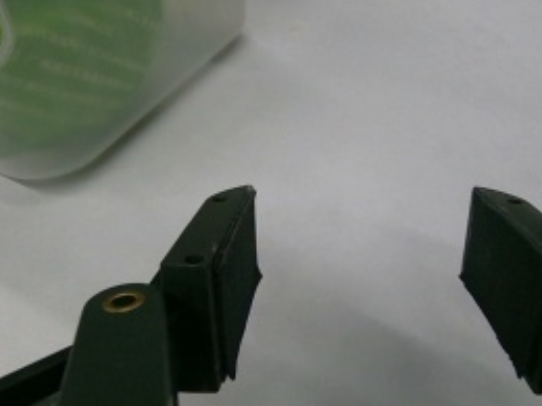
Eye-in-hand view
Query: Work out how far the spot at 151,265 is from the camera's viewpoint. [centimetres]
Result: 14.1 cm
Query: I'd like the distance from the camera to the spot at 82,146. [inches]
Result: 6.2 in
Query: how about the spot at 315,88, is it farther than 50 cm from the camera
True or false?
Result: False
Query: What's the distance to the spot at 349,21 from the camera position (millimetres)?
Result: 230 mm
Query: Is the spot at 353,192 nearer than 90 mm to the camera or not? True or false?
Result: False
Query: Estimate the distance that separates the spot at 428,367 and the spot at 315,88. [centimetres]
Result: 12.4 cm
